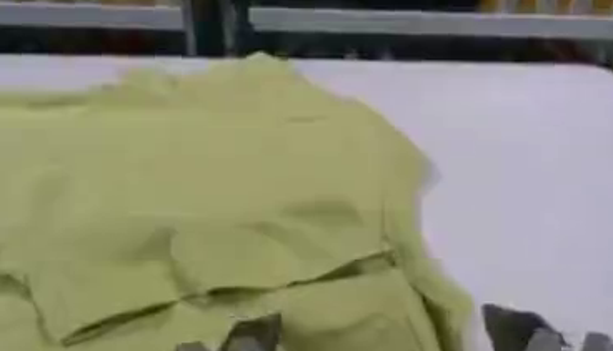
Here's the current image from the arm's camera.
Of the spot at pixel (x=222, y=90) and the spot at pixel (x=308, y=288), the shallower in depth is the spot at pixel (x=308, y=288).
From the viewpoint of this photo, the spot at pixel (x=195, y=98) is 0.484 metres away.
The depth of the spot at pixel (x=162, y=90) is 0.496 metres.
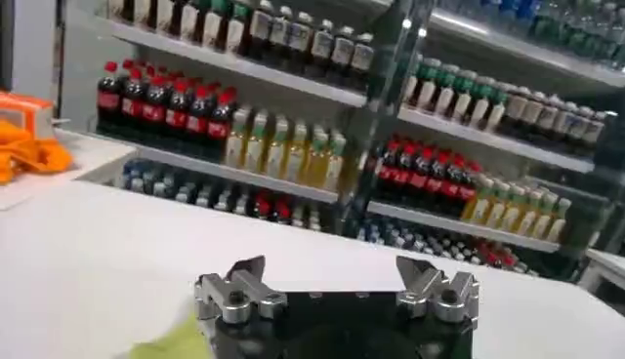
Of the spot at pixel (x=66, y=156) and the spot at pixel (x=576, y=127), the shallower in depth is the spot at pixel (x=66, y=156).
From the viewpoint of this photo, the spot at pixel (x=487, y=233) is 1.291 metres away.
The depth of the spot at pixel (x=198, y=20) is 1.043 metres.
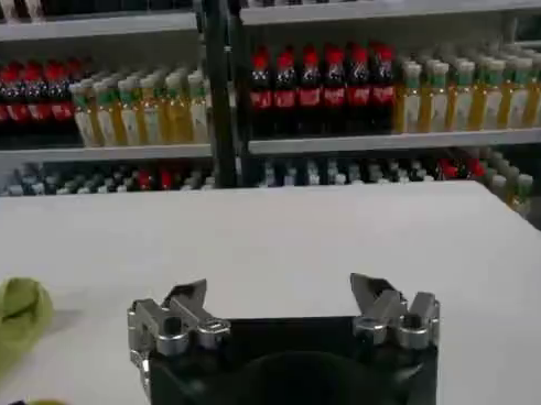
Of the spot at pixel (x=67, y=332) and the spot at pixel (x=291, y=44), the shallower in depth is the spot at pixel (x=67, y=332).
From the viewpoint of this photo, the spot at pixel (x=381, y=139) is 1.069 metres away.
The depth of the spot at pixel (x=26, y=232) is 0.537 metres.
